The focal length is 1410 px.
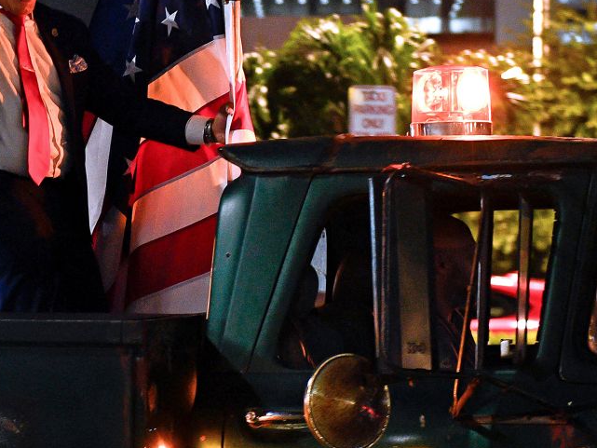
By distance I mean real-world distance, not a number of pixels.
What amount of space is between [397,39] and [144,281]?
26768 mm

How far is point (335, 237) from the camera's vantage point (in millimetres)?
3394

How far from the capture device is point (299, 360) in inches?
126

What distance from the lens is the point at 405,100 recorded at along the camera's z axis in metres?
29.6

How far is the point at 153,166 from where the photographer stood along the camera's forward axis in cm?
502

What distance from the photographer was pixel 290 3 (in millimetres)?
79447

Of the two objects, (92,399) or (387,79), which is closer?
(92,399)

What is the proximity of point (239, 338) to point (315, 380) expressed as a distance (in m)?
0.50

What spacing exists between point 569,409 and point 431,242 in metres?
0.50

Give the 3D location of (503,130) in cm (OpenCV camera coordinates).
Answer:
(312, -142, 2184)

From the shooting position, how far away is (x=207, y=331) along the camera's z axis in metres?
3.23

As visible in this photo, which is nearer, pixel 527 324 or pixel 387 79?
pixel 527 324

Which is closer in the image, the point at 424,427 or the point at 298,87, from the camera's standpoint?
the point at 424,427

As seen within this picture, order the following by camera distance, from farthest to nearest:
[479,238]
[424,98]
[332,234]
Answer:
[424,98] → [332,234] → [479,238]

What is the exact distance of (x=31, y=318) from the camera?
2.98m

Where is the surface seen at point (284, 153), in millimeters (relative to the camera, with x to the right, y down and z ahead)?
(-33, -162, 3229)

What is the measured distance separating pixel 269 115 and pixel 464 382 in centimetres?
2746

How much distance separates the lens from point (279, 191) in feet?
10.6

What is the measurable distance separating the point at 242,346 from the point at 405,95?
91.2ft

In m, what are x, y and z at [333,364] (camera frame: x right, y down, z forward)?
(0.07, 0.27, 2.74)

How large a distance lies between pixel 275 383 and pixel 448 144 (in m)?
0.67

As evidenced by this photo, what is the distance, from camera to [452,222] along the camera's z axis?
3.67 meters

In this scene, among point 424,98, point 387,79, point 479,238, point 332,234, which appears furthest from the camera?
point 387,79
